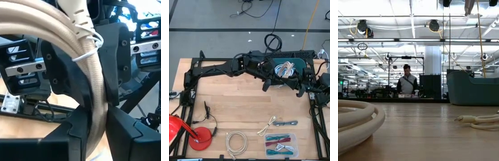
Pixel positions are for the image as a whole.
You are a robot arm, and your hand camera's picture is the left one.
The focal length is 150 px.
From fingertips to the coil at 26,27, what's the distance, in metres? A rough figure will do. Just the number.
0.07
